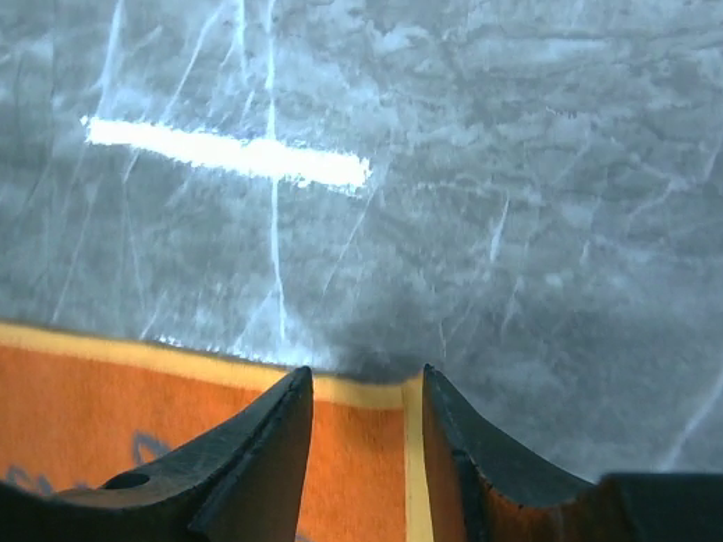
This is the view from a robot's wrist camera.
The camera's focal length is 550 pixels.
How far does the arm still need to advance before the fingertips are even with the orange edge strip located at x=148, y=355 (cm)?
2.0 centimeters
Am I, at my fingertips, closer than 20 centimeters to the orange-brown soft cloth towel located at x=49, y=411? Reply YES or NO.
YES
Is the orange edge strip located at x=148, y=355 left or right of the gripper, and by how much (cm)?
Left by 7.0 centimeters
